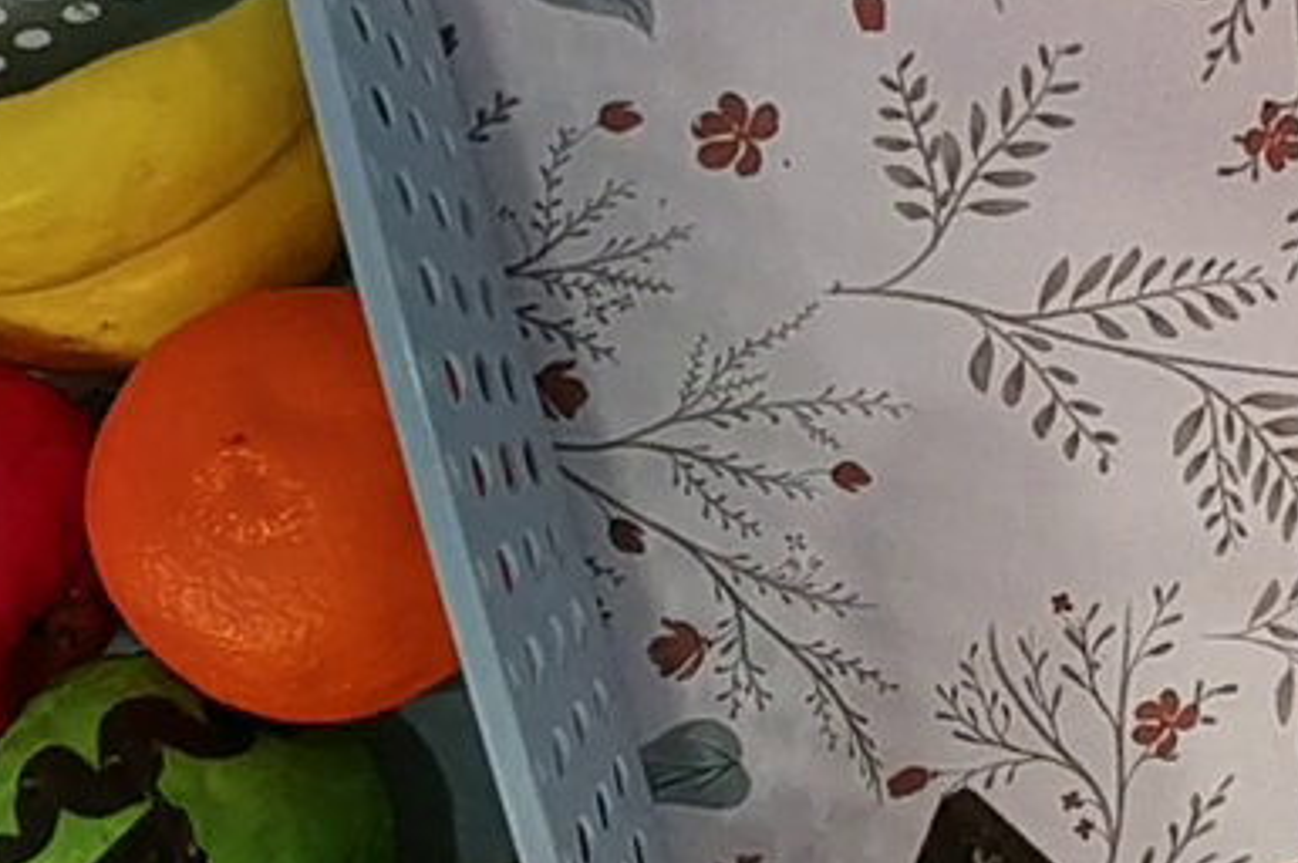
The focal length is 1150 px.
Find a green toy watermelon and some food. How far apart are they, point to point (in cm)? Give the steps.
Green toy watermelon: at (288, 810), depth ≈ 17.4 cm
Food: at (257, 547), depth ≈ 16.2 cm
Offset across the image ≈ 4.9 cm
Depth offset = 17.4 - 16.2 = 1.2 cm
Total distance = √(offset across the image² + depth offset²) = √(4.9² + 1.2²) = 5.0 cm
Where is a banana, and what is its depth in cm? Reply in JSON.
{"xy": [5, 197], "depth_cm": 18.1}
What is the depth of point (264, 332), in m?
0.177
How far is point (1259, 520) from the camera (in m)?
0.184
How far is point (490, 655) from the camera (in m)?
0.137
